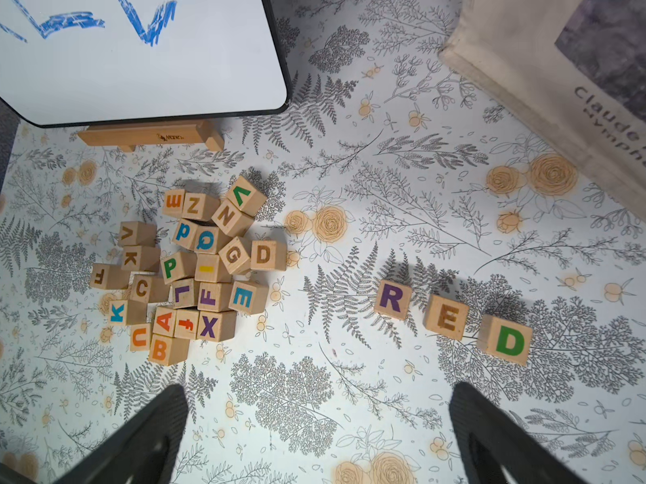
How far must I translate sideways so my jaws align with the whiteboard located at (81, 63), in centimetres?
Close to 27.7 centimetres to the left.
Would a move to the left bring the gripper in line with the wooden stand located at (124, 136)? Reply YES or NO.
YES
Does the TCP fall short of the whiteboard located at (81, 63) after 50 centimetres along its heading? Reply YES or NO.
NO
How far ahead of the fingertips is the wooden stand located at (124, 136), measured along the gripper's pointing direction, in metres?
0.311 metres forward.
